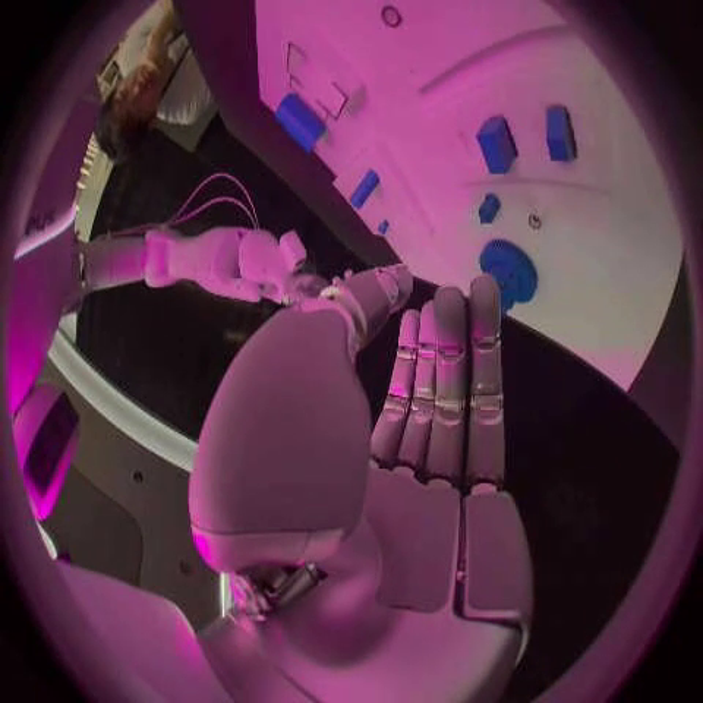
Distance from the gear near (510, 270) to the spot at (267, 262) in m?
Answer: 0.334
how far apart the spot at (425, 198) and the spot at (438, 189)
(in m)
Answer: 0.026
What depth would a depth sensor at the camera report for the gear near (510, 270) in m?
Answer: 0.135
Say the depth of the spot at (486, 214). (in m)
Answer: 0.115
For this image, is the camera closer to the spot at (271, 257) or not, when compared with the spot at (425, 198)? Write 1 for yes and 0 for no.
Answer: 0
